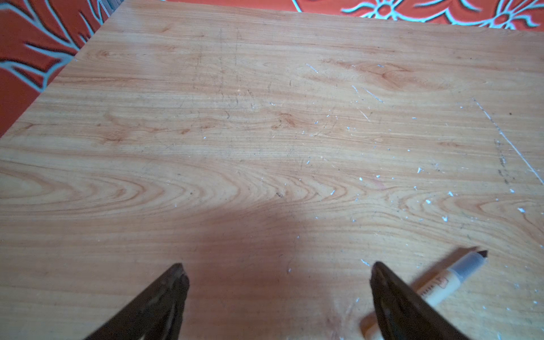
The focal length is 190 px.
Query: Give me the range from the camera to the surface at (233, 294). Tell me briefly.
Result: 136 mm from the camera.
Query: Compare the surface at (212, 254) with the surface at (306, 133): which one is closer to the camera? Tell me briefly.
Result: The surface at (212, 254).
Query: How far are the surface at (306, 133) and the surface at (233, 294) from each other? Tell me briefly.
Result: About 155 mm, straight-line.
